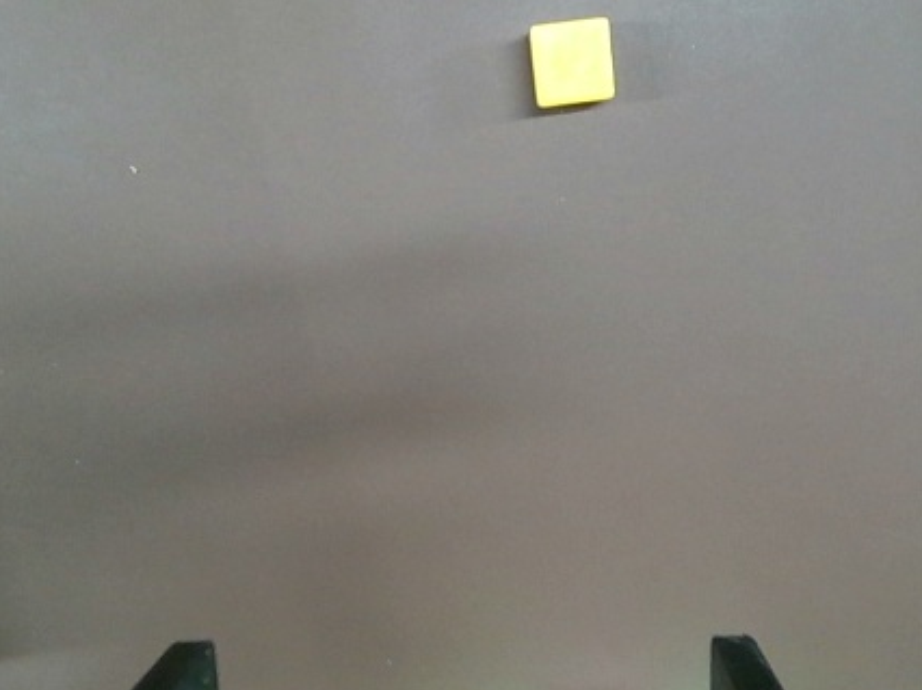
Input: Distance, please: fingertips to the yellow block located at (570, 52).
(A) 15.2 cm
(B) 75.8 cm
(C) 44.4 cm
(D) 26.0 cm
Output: C
